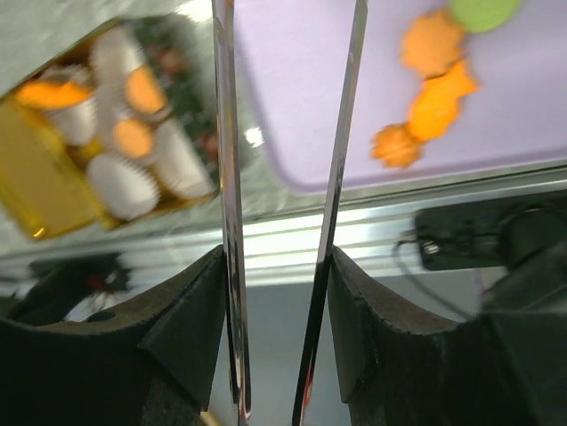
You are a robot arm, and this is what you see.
Prompt: Tell me the distance from the viewpoint to the surface at (230, 282).
Response: Approx. 12.5 cm

Prompt: Between the surface at (413, 327) and the surface at (68, 307), how much farther out is the latter?
Response: Approx. 44.1 cm

Prompt: Range to the surface at (530, 47)?
Response: Approx. 24.6 cm

